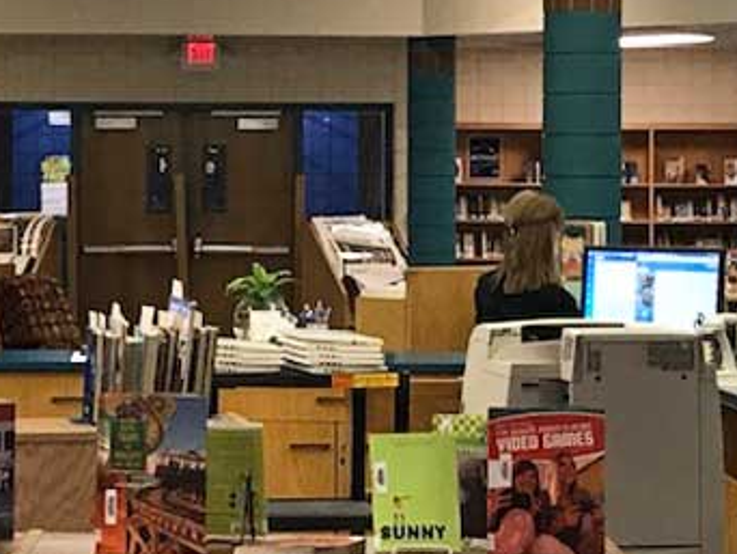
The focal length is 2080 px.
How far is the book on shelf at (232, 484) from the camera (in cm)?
393.8
